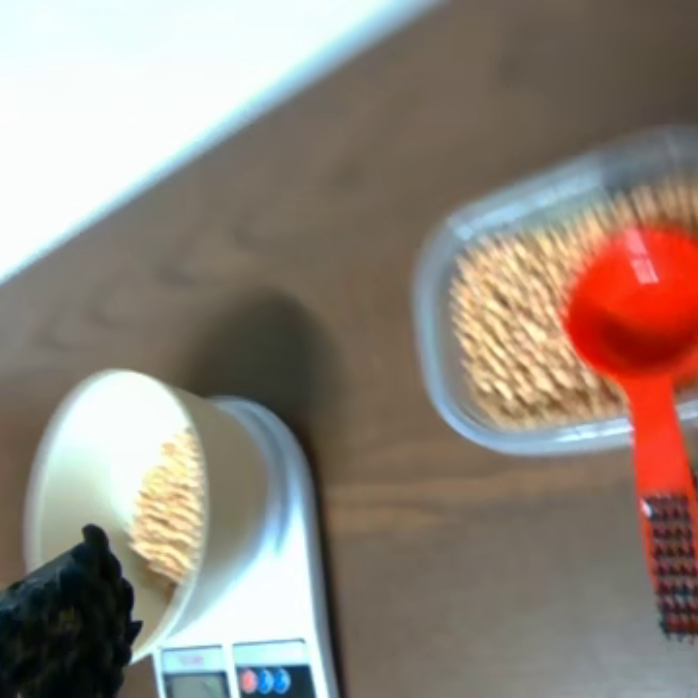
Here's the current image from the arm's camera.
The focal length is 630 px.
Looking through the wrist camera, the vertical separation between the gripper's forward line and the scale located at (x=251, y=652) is 272mm down.
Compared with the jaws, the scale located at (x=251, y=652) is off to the left.
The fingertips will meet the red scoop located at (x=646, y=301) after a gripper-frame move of 97mm right, 22mm down and 179mm forward.
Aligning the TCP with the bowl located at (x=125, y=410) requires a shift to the left.
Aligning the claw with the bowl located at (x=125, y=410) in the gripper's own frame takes 191mm left and 137mm down.
